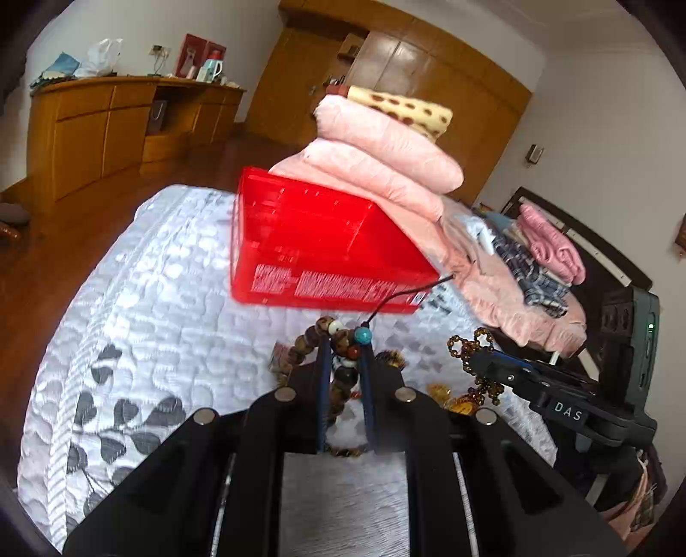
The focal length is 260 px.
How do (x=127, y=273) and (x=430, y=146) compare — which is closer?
(x=127, y=273)

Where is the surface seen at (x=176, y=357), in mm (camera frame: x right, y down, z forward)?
(-131, 58, 168)

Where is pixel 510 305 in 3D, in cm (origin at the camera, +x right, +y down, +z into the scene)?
(71.7, 10.2, 98.3)

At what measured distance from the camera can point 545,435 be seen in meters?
0.245

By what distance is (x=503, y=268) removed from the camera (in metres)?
1.081

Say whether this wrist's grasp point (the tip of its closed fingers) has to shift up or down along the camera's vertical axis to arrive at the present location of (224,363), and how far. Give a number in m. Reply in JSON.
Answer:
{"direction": "down", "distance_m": 0.030}

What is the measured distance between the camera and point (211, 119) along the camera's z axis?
1839 mm

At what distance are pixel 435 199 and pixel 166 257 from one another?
103.7 centimetres

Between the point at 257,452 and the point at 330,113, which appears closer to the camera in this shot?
the point at 257,452

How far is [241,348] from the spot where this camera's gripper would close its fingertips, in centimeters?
11.7

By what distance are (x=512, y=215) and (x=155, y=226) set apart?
300.1cm

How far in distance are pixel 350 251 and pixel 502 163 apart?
355.9cm

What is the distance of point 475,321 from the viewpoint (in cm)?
41.9

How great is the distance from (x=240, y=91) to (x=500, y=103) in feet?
10.661

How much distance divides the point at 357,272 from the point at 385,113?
2.994 ft

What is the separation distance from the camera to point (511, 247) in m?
1.165

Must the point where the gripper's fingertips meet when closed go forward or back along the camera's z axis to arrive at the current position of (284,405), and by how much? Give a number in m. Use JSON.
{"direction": "back", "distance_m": 0.061}

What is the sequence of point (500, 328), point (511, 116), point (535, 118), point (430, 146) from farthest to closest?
point (511, 116) → point (535, 118) → point (500, 328) → point (430, 146)

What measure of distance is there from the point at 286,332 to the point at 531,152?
3303mm

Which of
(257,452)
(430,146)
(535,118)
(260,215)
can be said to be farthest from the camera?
(535,118)

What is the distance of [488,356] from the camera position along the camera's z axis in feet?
0.581

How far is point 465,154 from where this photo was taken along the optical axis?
9.816 feet

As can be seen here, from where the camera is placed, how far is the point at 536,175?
2163 millimetres

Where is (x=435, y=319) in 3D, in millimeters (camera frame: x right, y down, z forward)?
(133, 55, 370)

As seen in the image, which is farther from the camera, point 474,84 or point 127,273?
point 474,84

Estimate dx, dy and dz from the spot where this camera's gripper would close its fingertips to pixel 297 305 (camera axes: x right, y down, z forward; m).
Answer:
(-0.049, -0.010, 0.139)

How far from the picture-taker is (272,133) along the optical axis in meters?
3.415
